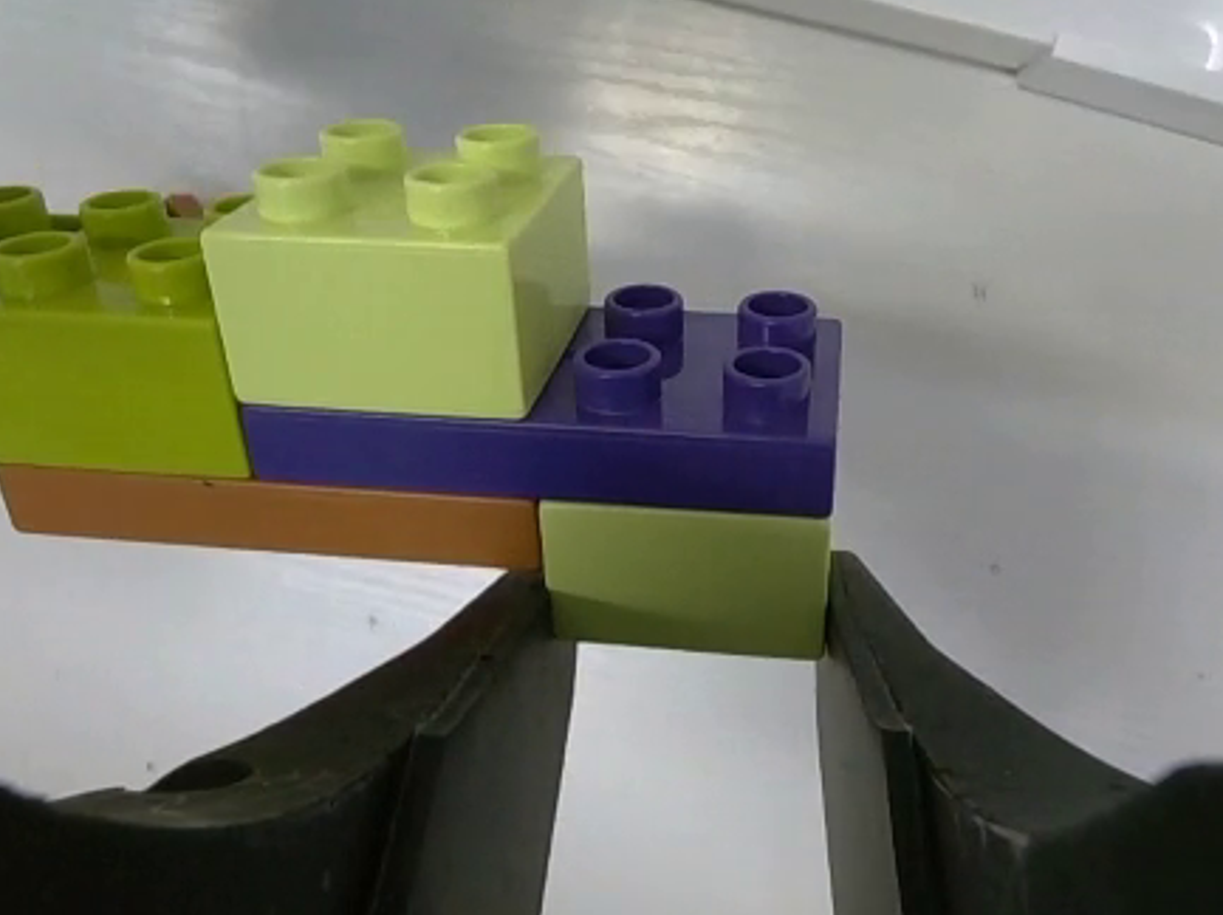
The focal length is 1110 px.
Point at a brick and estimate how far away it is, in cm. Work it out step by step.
Pixel: (151, 509)
Edge pixels: (4, 497), (537, 536)
Size in the image = √((537 - 4)² + (536 - 497)²) = 534 px
Physical size ≈ 6.1 cm
Distance from the camera = focal length · physical size / size in the image = 1110 · 6.1 / 534 = 12.7 cm
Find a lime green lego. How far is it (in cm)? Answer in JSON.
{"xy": [388, 278], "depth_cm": 10.8}
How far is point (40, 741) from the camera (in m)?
0.280
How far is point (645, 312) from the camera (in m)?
0.128
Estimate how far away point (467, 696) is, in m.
0.093
